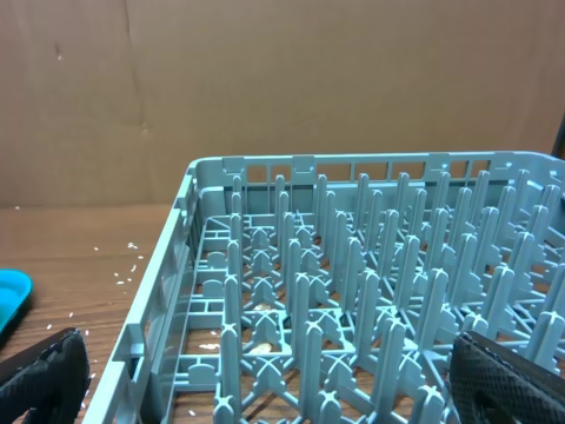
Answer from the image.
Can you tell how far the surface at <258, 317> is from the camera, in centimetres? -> roughly 35.5 cm
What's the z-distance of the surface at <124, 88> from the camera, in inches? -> roughly 21.3 in
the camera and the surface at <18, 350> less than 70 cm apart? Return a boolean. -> true
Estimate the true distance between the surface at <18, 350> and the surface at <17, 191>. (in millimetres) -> roughly 364 mm
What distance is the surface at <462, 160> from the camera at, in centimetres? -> roughly 53.0 cm
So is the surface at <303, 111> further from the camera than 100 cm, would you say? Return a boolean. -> false
